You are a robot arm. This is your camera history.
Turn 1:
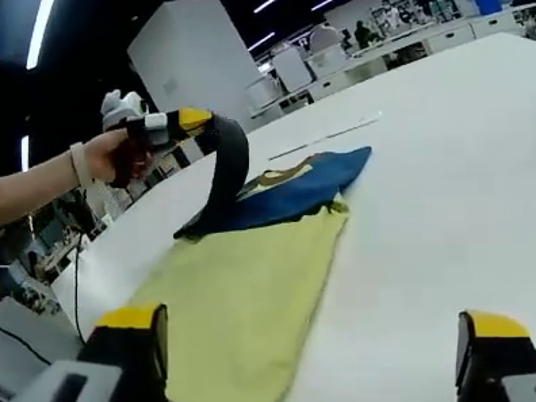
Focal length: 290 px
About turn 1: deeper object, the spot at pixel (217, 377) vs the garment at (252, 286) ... The garment at (252, 286).
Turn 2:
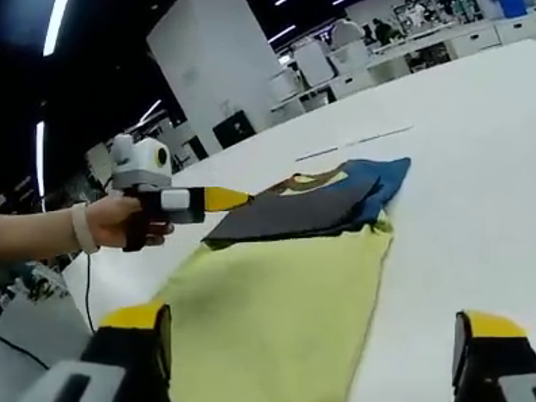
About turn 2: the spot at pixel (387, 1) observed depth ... 4338 millimeters.
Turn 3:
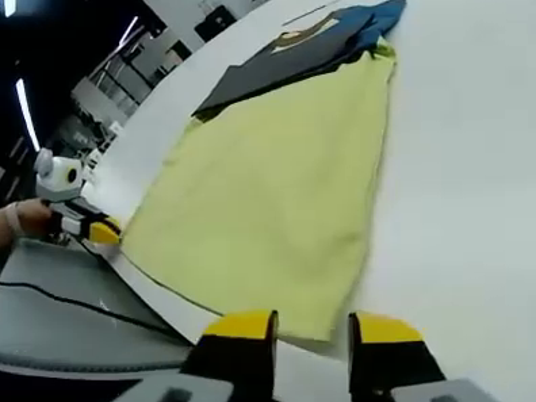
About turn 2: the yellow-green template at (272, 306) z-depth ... 271 millimeters.
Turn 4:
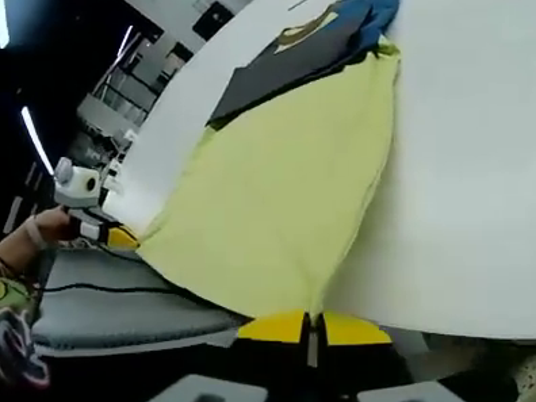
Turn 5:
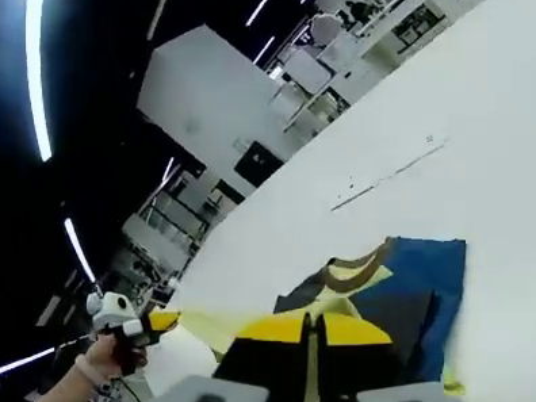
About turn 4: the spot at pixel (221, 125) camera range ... 414 millimeters.
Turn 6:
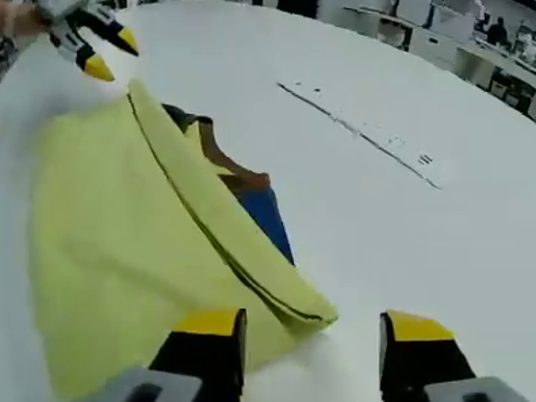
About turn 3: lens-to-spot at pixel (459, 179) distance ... 119 millimeters.
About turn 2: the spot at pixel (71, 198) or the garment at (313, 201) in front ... The garment at (313, 201).
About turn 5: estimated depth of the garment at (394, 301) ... 277 millimeters.
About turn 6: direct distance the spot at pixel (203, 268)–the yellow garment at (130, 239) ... 66 millimeters.
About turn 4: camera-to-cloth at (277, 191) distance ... 220 millimeters.
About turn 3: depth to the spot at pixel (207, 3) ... 2356 millimeters.
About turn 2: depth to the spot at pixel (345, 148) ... 569 millimeters.
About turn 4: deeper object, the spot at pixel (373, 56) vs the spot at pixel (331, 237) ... The spot at pixel (373, 56).
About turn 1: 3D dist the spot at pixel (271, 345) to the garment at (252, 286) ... 87 millimeters.
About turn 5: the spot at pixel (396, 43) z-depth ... 3522 millimeters.
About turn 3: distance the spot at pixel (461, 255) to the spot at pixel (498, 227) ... 21 millimeters.
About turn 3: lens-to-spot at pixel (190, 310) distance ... 202 millimeters.
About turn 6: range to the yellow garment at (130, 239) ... 200 millimeters.
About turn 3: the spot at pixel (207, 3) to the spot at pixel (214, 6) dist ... 89 millimeters.
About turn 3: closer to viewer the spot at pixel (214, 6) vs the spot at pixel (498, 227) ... The spot at pixel (498, 227).
